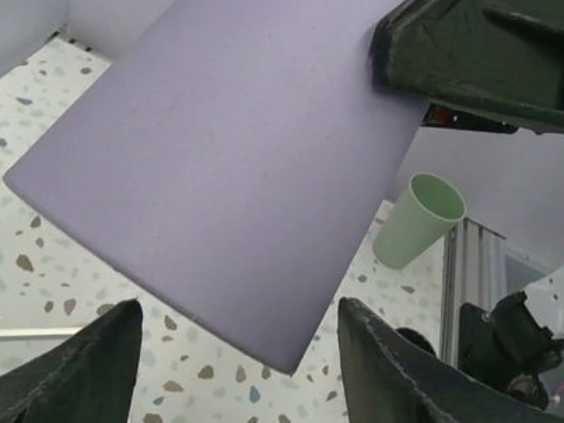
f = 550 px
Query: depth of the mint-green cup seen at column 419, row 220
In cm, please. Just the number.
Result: 72.7
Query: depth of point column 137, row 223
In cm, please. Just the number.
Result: 10.5
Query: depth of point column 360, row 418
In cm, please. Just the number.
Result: 11.5
